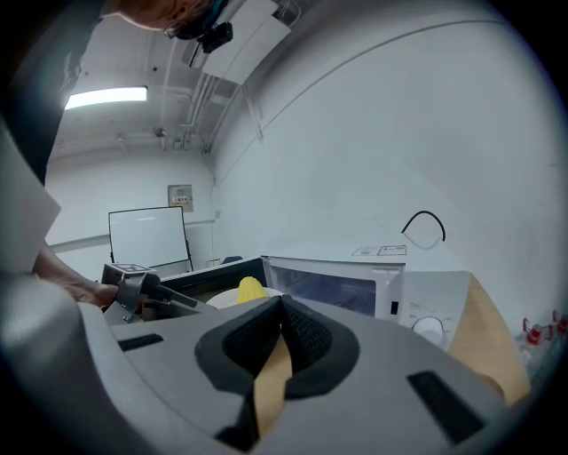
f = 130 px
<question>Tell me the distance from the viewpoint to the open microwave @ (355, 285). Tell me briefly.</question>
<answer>Estimated at 41.6 cm.</answer>
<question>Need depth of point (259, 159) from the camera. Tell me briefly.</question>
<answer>Close to 121.5 cm.</answer>
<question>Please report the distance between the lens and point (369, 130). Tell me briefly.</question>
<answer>Depth: 52.9 cm.</answer>
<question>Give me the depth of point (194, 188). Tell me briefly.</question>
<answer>Maybe 210.9 cm.</answer>
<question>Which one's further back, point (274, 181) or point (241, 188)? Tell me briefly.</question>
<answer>point (241, 188)</answer>
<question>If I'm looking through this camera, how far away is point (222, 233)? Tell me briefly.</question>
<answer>Point (222, 233) sits about 219.4 cm away.</answer>
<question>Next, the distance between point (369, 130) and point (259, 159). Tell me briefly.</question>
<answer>Around 98.1 cm, point to point.</answer>
